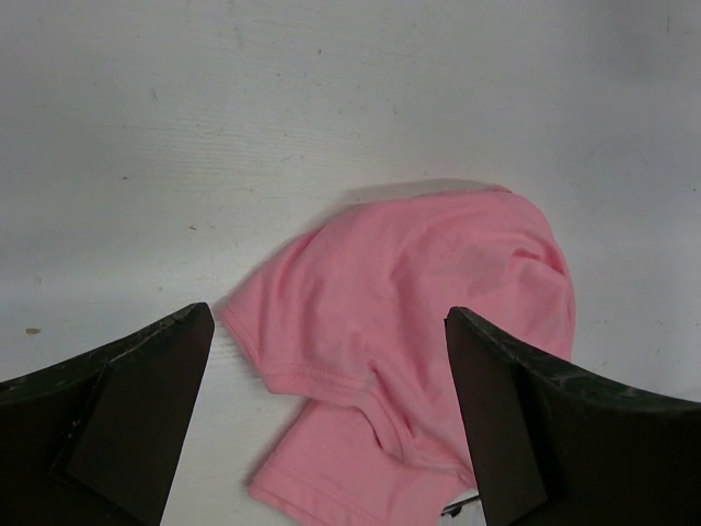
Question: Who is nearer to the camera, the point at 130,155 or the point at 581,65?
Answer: the point at 130,155

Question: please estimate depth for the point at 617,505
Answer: 0.062 m

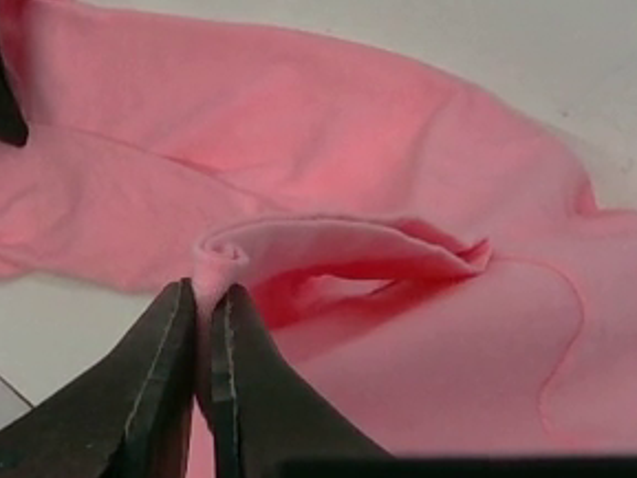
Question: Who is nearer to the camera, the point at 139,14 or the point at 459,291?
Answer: the point at 459,291

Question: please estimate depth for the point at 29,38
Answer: 0.576 m

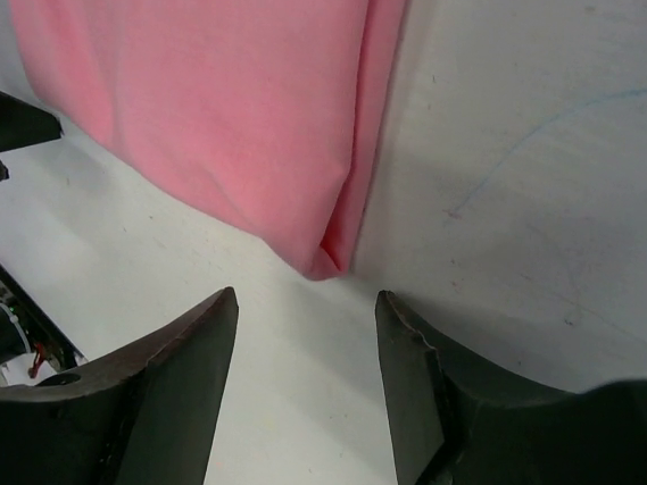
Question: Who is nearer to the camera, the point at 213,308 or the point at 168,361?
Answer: the point at 168,361

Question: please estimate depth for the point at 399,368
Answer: 0.112 m

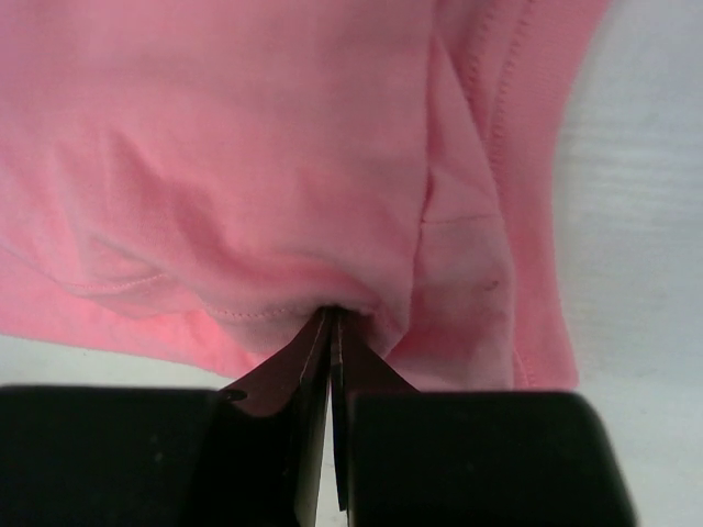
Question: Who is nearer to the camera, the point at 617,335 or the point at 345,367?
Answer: the point at 345,367

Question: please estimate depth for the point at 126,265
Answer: 0.156 m

